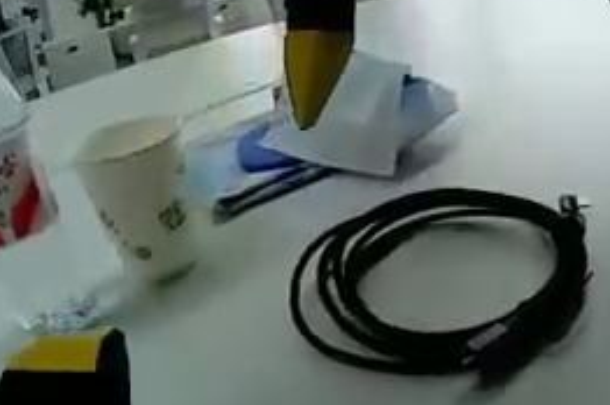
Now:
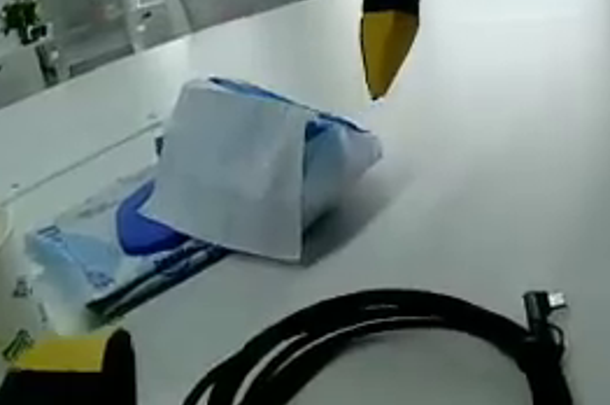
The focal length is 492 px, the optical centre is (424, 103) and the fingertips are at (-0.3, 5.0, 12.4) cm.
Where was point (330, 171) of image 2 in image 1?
[419, 113]
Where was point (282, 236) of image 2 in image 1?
[380, 158]
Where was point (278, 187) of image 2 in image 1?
[379, 121]
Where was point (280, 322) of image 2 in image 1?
[378, 208]
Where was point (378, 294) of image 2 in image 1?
[449, 192]
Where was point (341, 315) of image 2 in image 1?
[424, 202]
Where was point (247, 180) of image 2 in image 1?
[355, 116]
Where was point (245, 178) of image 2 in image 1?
[353, 115]
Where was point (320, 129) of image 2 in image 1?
[414, 80]
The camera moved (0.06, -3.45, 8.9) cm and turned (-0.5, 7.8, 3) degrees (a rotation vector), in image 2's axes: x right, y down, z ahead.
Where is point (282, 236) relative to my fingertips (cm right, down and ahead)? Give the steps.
Same point in image 1: (380, 158)
Lens distortion: too large to triangulate
Estimated depth ≈ 25.1 cm
Right of the camera ≈ -7.6 cm
Down from the camera ≈ 7.2 cm
From the fingertips = (right, down, depth) - fingertips = (-7.6, 7.2, 25.1) - (-0.3, 5.0, 12.4) = (-7.3, 2.2, 12.7) cm
Between the fingers? no
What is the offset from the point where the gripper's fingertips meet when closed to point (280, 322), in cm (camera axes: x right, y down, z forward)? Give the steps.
Same point in image 1: (378, 208)
Lens distortion: too large to triangulate
Estimated depth ≈ 19.6 cm
Right of the camera ≈ -6.4 cm
Down from the camera ≈ 9.7 cm
From the fingertips = (right, down, depth) - fingertips = (-6.4, 9.7, 19.6) - (-0.3, 5.0, 12.4) = (-6.1, 4.7, 7.2) cm
Between the fingers? no
